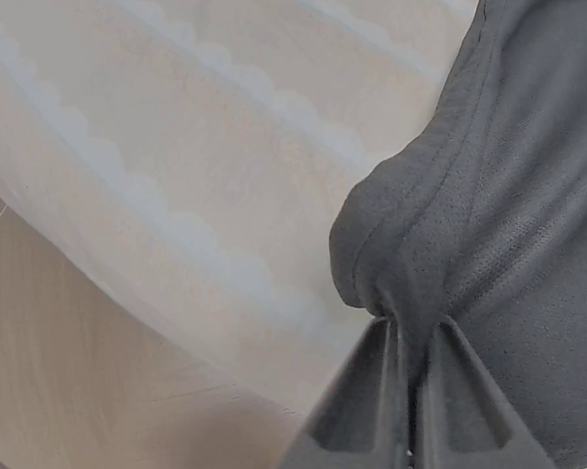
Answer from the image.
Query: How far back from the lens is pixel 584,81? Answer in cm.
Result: around 16.3 centimetres
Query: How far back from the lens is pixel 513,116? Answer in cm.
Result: around 16.1 centimetres
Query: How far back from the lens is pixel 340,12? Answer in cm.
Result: around 18.8 centimetres
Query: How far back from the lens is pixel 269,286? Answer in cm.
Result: around 15.6 centimetres
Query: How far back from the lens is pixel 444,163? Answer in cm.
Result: around 14.5 centimetres
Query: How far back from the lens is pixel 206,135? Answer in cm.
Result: around 16.8 centimetres
